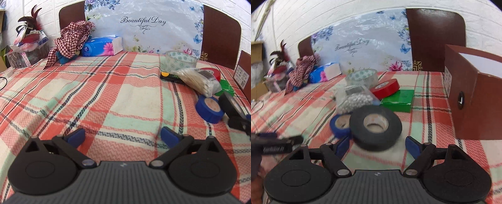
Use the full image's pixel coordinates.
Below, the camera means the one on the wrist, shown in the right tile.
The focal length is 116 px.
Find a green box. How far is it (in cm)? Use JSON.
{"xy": [398, 100], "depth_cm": 21.3}
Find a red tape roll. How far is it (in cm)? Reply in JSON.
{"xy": [386, 87], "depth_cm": 22.5}
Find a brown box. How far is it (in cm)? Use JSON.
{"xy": [470, 97], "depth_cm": 9.7}
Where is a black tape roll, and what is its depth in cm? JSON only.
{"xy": [375, 126], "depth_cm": 16.7}
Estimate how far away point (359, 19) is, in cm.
34.1
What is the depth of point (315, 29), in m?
0.426
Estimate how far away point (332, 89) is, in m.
0.345
